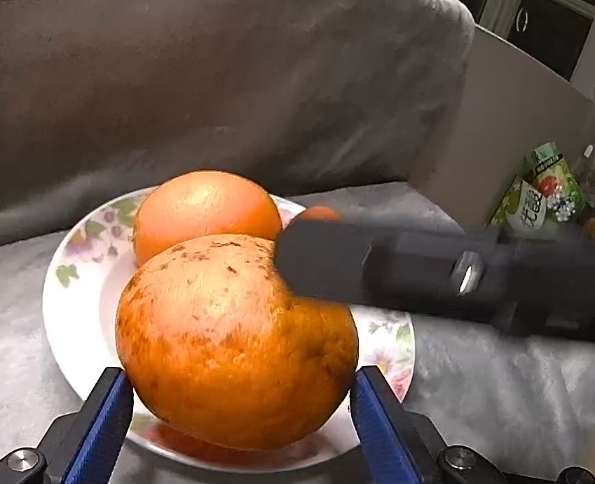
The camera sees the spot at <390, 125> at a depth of 368 mm.
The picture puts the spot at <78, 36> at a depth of 175 mm.
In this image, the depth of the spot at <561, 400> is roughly 236 mm.
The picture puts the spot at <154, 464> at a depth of 146 mm.
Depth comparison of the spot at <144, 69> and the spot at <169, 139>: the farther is the spot at <169, 139>.
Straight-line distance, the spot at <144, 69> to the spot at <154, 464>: 196 mm.
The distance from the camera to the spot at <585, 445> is 208 mm.
